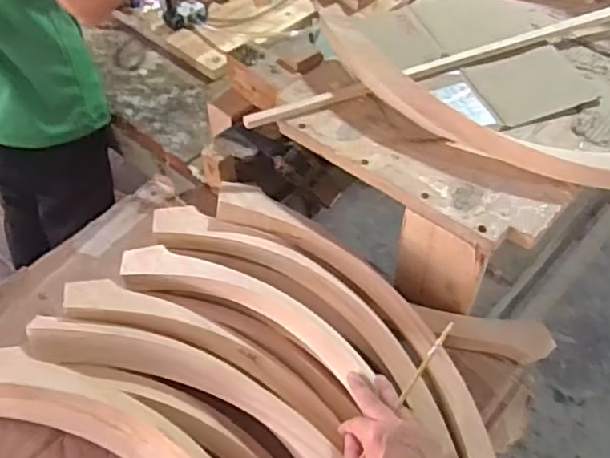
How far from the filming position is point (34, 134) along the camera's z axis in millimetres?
1015

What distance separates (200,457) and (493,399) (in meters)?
0.362

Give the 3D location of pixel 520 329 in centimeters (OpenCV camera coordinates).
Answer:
(28.5, 13.4, 78.0)

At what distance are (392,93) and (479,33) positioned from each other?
0.204 meters

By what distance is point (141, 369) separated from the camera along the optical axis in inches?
28.79

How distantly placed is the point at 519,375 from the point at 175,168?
2.076 ft

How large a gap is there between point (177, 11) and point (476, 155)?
0.666 m

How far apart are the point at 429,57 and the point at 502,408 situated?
1.592 feet

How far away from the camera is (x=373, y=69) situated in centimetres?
80.1

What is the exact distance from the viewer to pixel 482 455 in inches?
23.74

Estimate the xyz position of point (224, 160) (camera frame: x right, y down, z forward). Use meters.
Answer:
(-0.108, -0.090, 0.904)

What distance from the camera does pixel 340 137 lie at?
0.796m

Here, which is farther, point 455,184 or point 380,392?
point 455,184

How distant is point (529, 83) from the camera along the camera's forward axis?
2.756 feet

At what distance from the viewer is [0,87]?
991 mm

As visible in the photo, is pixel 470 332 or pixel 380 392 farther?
pixel 470 332

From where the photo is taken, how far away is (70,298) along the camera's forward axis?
75.7 cm

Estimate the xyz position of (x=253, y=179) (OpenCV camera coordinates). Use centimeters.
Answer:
(-7.0, -6.6, 92.9)

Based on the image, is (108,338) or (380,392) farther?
(108,338)

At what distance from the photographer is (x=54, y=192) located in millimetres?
1232

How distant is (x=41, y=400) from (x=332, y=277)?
0.358 m
